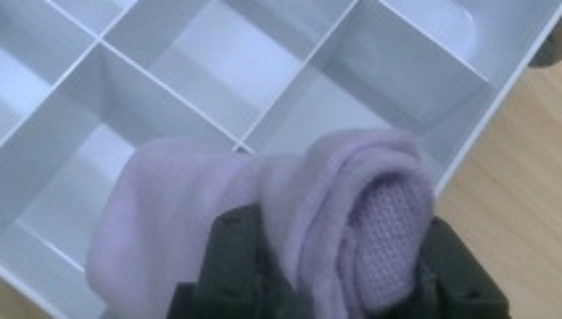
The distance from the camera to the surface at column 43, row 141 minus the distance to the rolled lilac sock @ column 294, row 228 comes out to 123 mm.
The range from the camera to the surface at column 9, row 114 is 244 mm.
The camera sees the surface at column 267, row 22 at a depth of 272 mm.
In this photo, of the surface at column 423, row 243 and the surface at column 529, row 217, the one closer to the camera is the surface at column 423, row 243.
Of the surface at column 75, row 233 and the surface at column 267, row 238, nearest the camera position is the surface at column 267, row 238.
